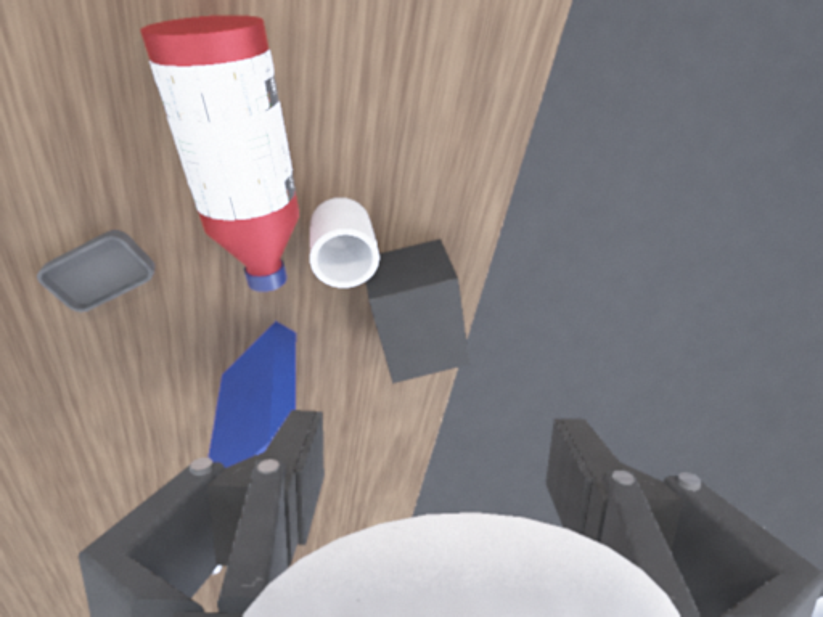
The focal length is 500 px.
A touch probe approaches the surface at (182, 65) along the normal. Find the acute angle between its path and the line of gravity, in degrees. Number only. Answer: 18
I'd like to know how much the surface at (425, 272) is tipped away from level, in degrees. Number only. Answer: 90
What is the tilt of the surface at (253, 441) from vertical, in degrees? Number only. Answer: 0
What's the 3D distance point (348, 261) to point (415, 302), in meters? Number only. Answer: 0.065
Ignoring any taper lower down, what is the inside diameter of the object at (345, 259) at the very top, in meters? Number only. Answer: 0.042
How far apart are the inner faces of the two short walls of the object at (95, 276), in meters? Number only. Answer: 0.071
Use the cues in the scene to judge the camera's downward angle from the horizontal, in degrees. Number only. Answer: 51
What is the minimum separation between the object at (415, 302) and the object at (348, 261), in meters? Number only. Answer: 0.011
